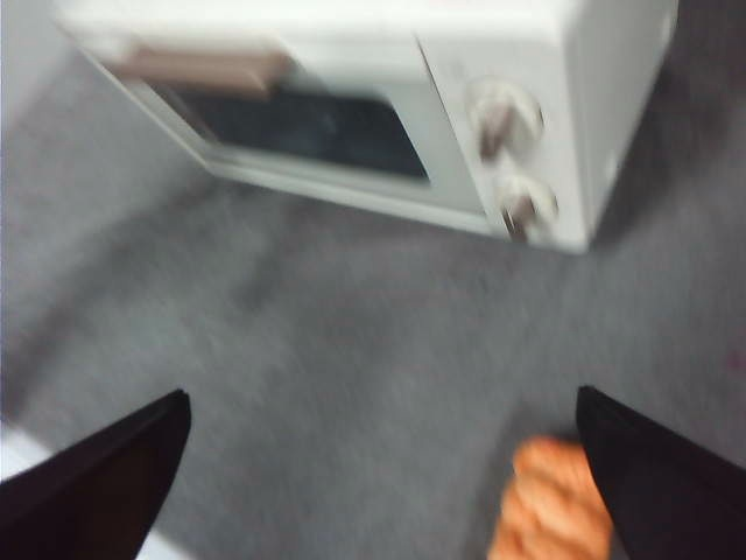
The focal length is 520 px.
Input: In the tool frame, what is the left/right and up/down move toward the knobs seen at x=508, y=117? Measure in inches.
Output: right 2.3, up 2.1
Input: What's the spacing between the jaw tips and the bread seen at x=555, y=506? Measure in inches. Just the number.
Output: 7.4
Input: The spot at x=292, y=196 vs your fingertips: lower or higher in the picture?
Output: higher
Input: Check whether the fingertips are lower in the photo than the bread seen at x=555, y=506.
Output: no
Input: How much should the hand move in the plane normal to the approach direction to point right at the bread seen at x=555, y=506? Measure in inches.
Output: right 3.4, down 5.2
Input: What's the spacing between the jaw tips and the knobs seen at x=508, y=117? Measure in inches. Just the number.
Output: 6.6
